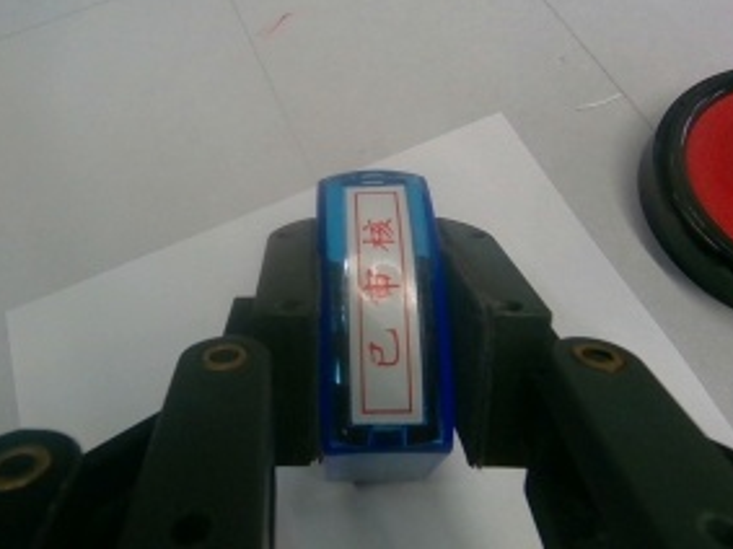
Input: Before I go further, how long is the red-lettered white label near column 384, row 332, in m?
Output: 0.039 metres
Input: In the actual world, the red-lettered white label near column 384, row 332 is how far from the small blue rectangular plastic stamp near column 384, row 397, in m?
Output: 0.010 metres
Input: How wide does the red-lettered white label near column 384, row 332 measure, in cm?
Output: 1.0 centimetres
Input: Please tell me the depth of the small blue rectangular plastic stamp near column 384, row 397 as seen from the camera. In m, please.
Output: 0.085 metres
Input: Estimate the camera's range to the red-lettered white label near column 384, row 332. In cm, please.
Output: 8.7 centimetres
